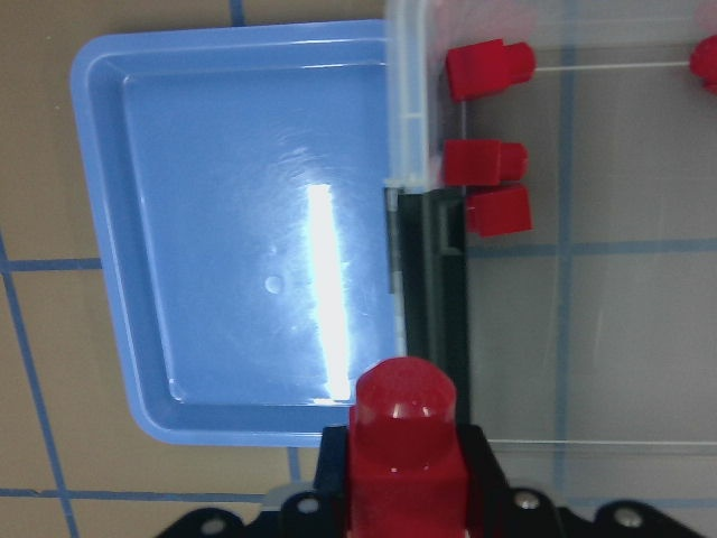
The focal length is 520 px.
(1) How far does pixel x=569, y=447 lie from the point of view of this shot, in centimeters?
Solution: 45.5
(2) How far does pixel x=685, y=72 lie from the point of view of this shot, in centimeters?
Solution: 36.8
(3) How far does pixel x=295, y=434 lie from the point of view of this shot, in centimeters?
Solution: 45.0
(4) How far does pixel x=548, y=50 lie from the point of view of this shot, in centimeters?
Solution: 37.2
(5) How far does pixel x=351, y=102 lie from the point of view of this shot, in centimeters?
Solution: 39.6
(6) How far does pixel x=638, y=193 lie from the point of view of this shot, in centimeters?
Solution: 39.3
